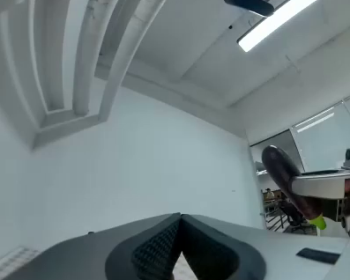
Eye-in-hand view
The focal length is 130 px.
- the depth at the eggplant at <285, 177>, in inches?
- 6.4 in
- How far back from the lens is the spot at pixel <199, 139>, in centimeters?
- 206.3 cm
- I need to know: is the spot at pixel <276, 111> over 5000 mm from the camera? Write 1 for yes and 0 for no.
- 0
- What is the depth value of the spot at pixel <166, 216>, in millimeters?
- 95 mm
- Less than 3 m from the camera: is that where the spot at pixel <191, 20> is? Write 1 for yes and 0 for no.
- 1
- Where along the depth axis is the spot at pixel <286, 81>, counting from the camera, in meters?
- 2.079 m
